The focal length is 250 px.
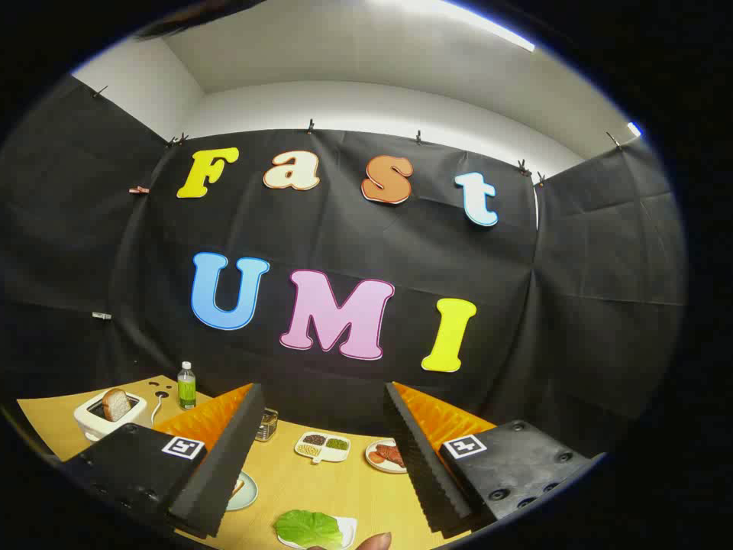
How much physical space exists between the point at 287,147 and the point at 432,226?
726mm

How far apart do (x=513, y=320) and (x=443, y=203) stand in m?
0.577

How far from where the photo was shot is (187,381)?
572 mm

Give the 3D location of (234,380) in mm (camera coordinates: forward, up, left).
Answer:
(757, -450, 479)

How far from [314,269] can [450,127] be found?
1.106m

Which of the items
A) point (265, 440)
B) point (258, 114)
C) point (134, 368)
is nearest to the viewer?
point (265, 440)

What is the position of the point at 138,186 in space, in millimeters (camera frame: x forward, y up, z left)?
(834, 586, 1187)

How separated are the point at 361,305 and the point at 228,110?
5.138ft

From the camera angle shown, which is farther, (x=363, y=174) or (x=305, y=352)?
(x=363, y=174)

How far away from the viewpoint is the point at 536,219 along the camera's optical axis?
36.03 inches

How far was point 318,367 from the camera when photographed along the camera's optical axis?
78.2 cm

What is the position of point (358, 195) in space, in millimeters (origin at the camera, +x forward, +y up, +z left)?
(890, 337, 22)

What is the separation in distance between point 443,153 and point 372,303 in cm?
80.8

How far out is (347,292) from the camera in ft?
2.713

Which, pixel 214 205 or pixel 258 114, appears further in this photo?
pixel 258 114

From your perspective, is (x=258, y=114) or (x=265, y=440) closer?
(x=265, y=440)

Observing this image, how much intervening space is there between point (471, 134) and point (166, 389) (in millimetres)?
1942

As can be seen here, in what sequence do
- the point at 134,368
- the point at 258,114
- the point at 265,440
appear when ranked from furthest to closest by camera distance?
the point at 258,114 → the point at 134,368 → the point at 265,440

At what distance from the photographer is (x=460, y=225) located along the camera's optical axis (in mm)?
889

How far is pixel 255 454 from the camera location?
0.456m

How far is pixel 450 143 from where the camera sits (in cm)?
101.6

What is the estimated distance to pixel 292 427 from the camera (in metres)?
0.657

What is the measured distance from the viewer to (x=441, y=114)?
1.071 meters
